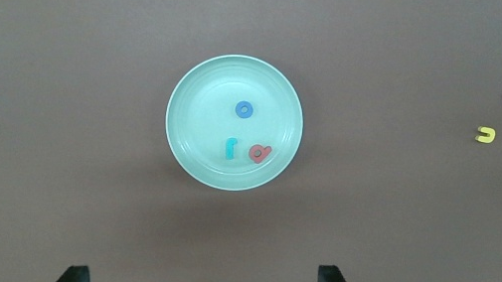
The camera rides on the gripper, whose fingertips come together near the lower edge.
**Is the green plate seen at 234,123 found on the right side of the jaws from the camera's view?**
yes

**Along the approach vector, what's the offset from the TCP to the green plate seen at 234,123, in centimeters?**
The approach depth from the fingertips to the green plate seen at 234,123 is about 41.5 cm.

